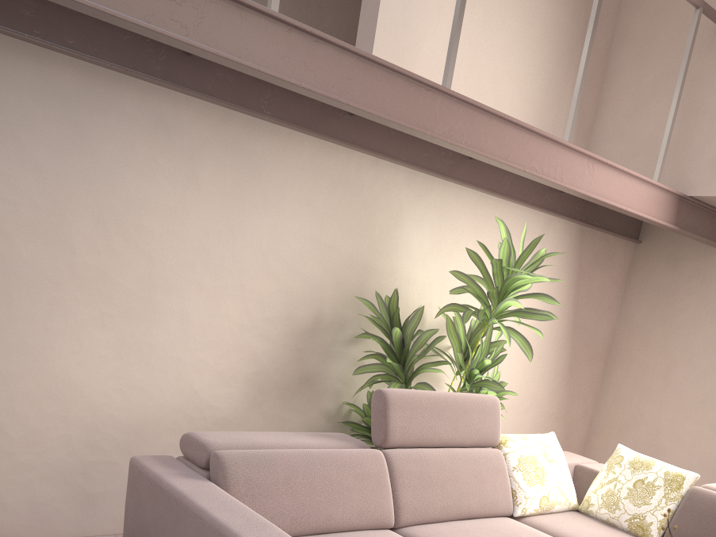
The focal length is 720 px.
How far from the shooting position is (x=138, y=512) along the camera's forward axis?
101 inches

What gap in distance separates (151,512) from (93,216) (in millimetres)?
1357

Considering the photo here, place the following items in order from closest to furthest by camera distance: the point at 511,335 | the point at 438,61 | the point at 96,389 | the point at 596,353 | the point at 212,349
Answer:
the point at 96,389 < the point at 212,349 < the point at 511,335 < the point at 438,61 < the point at 596,353

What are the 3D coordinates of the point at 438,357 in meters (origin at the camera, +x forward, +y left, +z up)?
(4.53, -0.51, -0.54)

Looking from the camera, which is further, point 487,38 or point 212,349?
point 487,38

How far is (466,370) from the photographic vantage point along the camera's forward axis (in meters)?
3.68

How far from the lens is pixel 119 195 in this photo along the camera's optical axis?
10.9 feet

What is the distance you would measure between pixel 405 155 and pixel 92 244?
177 cm

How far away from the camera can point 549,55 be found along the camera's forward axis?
16.3ft

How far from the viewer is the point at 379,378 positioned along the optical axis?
3989 millimetres

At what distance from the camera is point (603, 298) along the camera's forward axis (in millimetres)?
5478

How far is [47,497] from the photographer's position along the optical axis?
3.15 metres

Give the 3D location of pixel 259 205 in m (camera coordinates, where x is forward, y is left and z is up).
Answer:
(3.72, 0.47, 0.28)

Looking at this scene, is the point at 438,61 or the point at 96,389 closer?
the point at 96,389

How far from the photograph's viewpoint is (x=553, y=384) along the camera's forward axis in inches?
207

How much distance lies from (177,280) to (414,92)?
52.5 inches

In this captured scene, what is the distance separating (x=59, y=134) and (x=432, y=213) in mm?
2037

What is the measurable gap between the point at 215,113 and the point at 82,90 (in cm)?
58

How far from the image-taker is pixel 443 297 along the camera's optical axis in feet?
14.8

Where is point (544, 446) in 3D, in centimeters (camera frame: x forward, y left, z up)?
(365, -98, -90)

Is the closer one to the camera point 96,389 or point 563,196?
point 96,389

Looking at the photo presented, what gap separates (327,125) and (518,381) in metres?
2.22

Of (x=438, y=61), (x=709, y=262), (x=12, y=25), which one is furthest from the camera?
(x=709, y=262)
